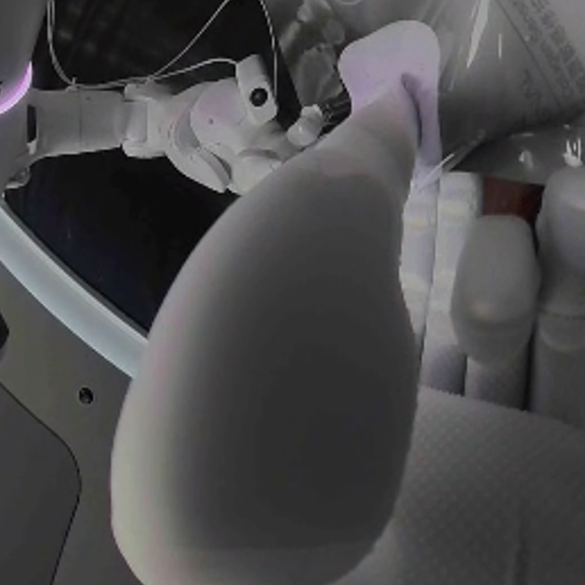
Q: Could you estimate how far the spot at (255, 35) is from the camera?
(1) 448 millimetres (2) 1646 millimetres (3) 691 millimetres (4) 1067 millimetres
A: (4) 1067 millimetres
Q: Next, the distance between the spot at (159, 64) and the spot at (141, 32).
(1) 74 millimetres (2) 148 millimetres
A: (2) 148 millimetres
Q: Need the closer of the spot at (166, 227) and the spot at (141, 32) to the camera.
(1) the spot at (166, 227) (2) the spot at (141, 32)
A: (2) the spot at (141, 32)
